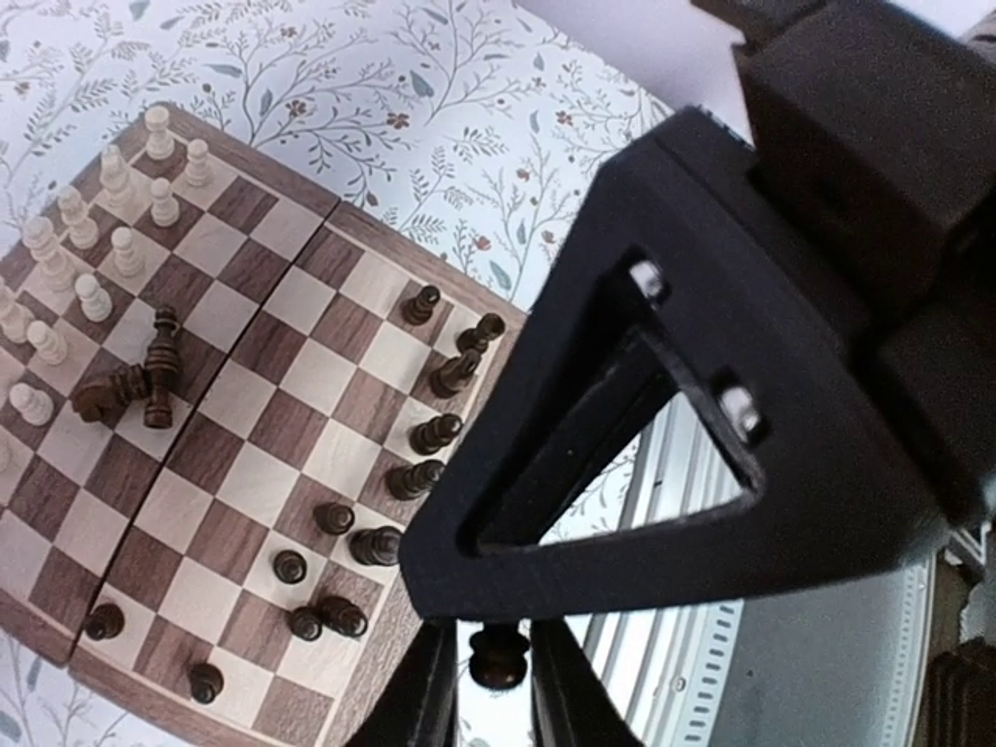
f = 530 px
[request] How far is the dark pawn located at <500, 665> from where the fingertips are? Roughly is fine. Tell me briefly.
[reply] It's 1 centimetre.
